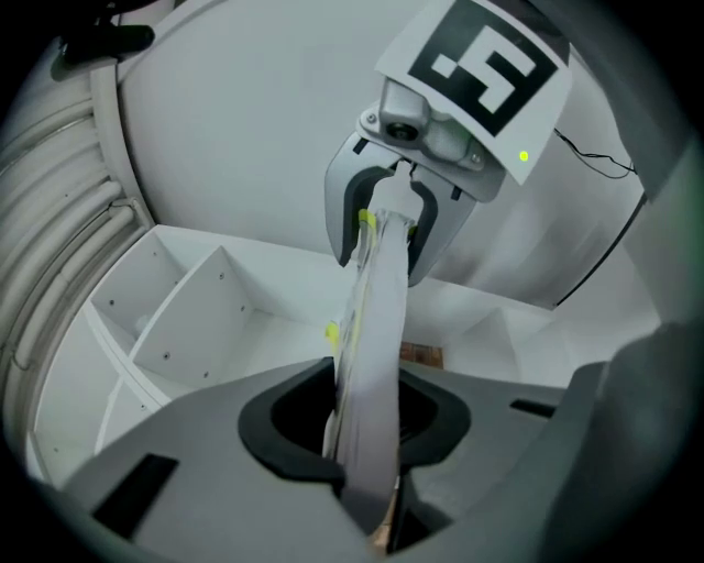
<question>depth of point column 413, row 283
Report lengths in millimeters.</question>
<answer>About 142 millimeters</answer>
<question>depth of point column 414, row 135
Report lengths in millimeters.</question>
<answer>About 76 millimeters</answer>
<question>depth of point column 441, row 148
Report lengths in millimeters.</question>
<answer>About 75 millimeters</answer>
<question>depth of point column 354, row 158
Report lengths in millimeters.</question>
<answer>About 101 millimeters</answer>
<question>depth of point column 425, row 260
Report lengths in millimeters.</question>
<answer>About 126 millimeters</answer>
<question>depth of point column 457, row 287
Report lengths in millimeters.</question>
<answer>About 286 millimeters</answer>
